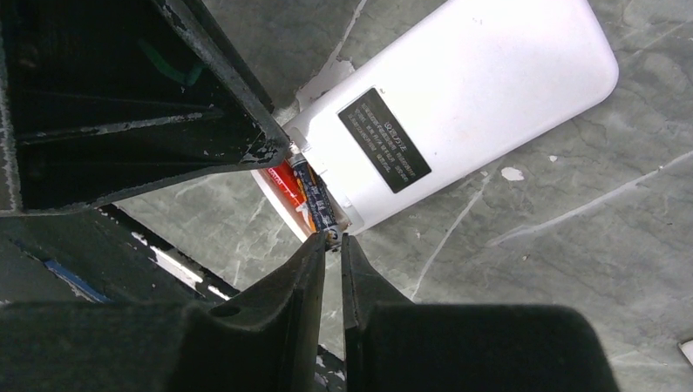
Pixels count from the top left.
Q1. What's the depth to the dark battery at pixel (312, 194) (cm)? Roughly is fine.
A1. It's about 15 cm away.

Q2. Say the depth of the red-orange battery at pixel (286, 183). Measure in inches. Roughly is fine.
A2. 6 in or so.

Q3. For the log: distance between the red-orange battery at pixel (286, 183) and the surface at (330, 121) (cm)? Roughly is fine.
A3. About 4 cm, straight-line.

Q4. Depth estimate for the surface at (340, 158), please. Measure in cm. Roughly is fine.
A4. I'd estimate 15 cm.

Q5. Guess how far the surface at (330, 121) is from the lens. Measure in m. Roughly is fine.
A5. Its depth is about 0.14 m.

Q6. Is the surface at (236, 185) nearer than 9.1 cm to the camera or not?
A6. no

